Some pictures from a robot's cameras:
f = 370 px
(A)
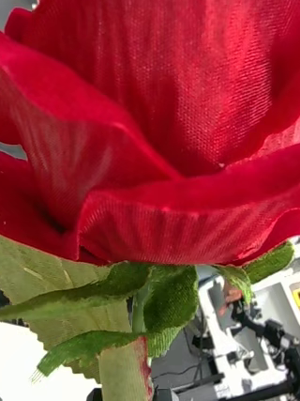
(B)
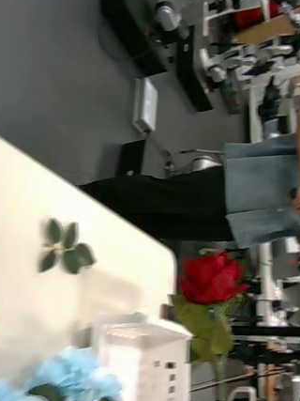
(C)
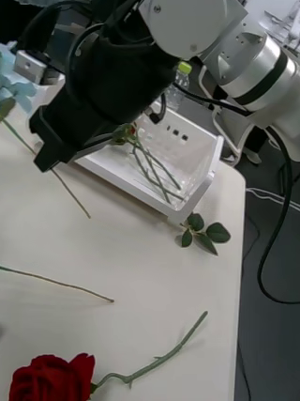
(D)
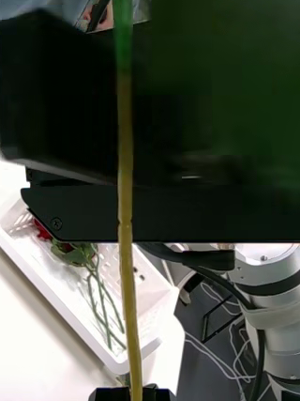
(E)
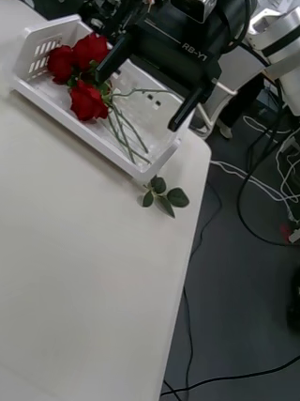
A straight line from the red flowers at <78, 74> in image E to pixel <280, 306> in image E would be 1950 mm long.
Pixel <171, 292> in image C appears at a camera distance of 589 mm.
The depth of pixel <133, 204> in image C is 729 mm.
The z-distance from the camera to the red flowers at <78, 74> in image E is 832 mm.
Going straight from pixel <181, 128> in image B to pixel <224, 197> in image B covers 2319 mm.
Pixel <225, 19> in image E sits 414 mm from the camera.
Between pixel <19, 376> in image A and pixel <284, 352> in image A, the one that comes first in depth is pixel <19, 376> in image A.
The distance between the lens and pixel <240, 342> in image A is 3244 mm.
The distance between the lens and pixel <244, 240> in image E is 2513 mm.
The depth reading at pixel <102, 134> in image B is 2256 mm.
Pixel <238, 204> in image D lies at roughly 101 mm from the camera.
